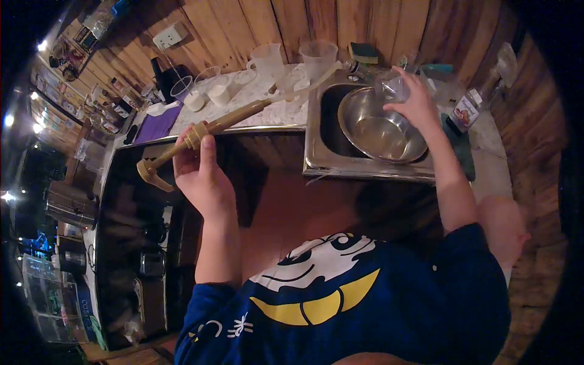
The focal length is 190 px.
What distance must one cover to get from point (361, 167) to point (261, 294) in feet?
1.15

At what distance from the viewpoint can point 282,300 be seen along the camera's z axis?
21.8 centimetres

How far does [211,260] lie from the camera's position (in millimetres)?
281

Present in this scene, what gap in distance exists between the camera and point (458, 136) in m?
0.37

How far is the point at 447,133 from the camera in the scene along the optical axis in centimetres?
38.9

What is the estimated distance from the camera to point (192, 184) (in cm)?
21.6

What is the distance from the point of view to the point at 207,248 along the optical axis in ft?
0.89

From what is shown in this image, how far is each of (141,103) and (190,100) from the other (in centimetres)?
50.3

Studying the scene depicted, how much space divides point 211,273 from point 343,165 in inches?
14.45

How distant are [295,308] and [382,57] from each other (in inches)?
28.30

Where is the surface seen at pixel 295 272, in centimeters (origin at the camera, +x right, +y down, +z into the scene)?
(0.8, 12.2, 26.3)

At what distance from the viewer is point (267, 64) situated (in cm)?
54.3

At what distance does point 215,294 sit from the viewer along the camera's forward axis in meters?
0.27

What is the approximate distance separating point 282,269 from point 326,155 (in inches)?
11.28

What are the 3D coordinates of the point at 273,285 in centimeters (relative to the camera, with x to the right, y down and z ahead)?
(-2.3, 13.4, 24.5)

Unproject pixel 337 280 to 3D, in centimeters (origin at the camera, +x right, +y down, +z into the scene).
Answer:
(6.6, 12.2, 23.2)

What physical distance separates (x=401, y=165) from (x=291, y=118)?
325mm

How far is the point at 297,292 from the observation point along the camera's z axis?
0.23 m
